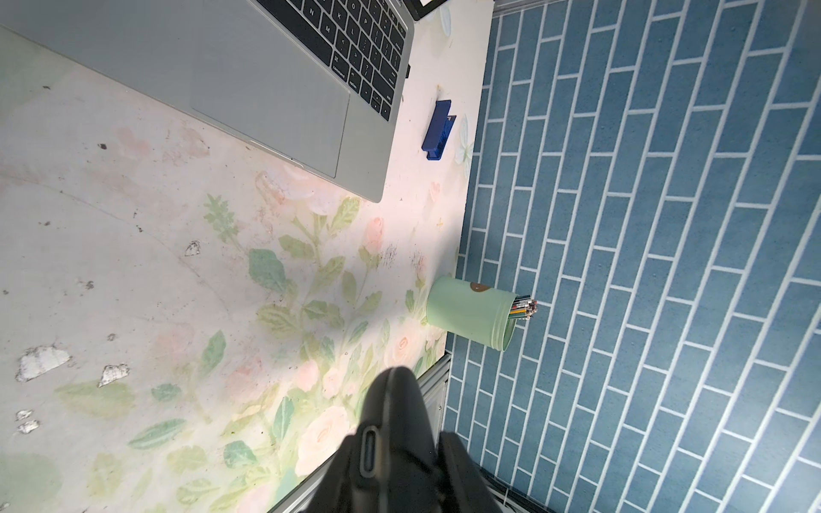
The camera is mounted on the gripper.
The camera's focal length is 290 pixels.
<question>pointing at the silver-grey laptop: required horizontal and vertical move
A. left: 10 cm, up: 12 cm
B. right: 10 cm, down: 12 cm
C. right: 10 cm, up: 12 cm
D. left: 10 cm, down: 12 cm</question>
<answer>A</answer>
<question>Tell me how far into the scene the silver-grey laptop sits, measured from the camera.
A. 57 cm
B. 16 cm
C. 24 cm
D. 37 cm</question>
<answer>C</answer>
